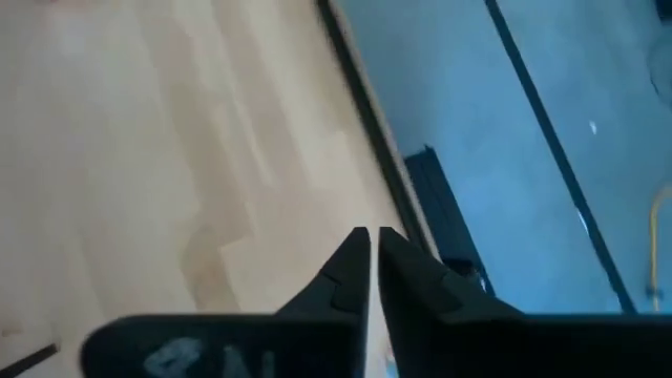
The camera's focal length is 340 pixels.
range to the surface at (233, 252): 43 cm
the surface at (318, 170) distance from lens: 47 cm
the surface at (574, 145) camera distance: 168 cm
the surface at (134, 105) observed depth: 42 cm
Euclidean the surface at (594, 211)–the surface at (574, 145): 34 cm
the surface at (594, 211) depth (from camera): 165 cm
